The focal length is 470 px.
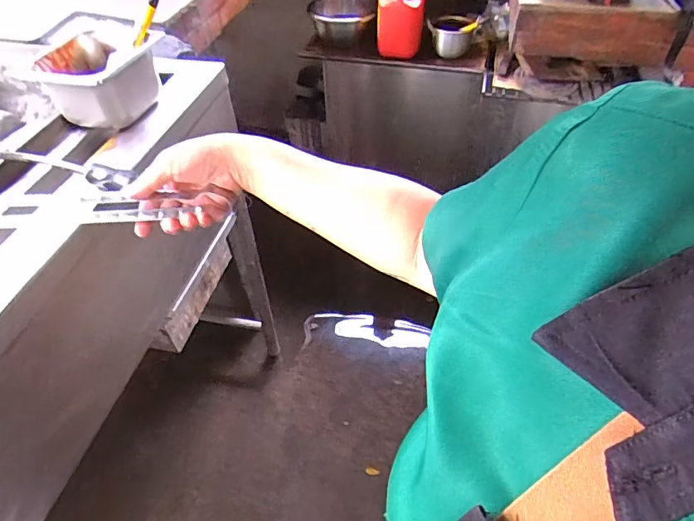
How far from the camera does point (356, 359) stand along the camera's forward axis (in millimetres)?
1692

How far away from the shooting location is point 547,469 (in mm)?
195

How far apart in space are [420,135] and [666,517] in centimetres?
163.2

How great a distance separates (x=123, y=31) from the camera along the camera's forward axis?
3.806ft

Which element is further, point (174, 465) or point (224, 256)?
point (174, 465)

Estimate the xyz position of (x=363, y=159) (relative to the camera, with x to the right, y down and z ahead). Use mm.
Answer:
(69, -415, 1927)

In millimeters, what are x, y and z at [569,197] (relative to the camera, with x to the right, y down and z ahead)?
(96, -27, 201)

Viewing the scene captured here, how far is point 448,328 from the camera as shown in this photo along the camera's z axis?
0.25 m

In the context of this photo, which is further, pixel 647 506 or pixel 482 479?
pixel 482 479

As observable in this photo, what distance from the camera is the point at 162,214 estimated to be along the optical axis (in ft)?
1.72

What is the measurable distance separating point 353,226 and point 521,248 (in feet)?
0.81

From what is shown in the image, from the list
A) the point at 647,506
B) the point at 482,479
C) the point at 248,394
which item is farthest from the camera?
the point at 248,394

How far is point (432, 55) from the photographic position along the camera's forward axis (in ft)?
5.00

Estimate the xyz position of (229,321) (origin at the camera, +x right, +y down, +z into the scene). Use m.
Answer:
(-0.411, 0.213, 1.637)

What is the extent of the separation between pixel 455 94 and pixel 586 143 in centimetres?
145.8

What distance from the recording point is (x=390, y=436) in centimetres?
147.8

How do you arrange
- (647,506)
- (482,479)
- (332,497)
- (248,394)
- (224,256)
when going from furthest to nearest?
(248,394) > (332,497) > (224,256) > (482,479) > (647,506)

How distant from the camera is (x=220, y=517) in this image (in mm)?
1348

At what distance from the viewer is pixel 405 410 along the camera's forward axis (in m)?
1.56

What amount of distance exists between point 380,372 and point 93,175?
1.22 m

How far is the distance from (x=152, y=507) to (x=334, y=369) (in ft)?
2.26

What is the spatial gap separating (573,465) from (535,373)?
3.9cm

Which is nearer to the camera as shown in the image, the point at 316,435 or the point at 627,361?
the point at 627,361
